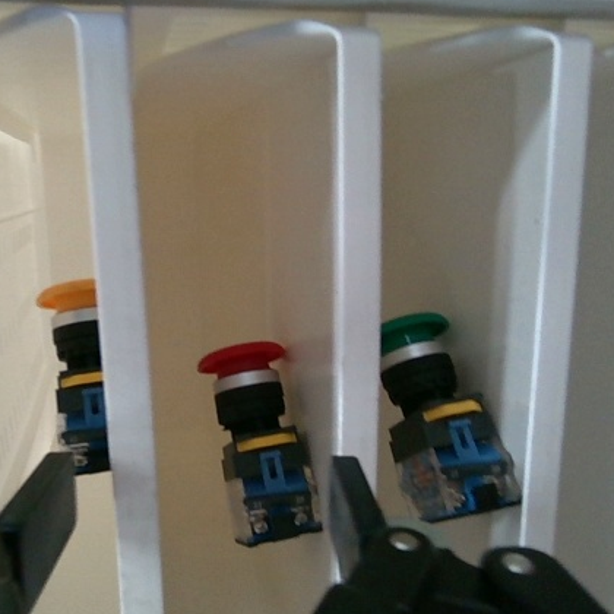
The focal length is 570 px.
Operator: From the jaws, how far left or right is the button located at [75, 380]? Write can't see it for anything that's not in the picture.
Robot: 2.0 in left.
